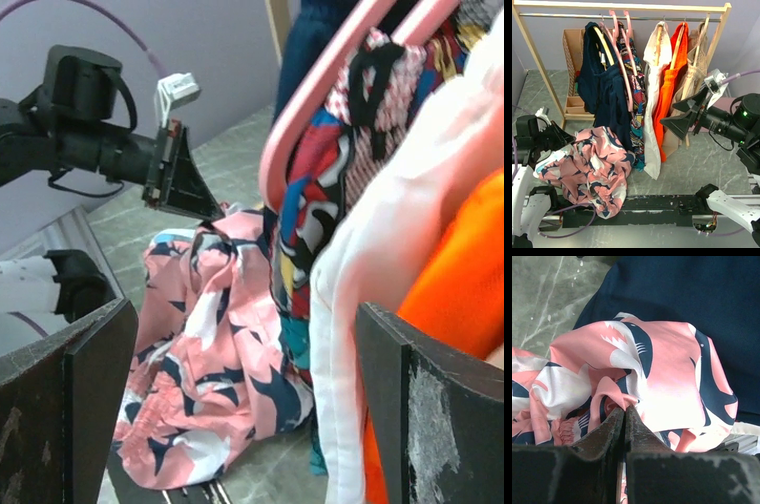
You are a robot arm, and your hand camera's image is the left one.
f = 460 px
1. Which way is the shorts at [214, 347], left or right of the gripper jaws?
Left.
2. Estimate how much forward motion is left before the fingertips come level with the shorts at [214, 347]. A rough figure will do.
17 cm.
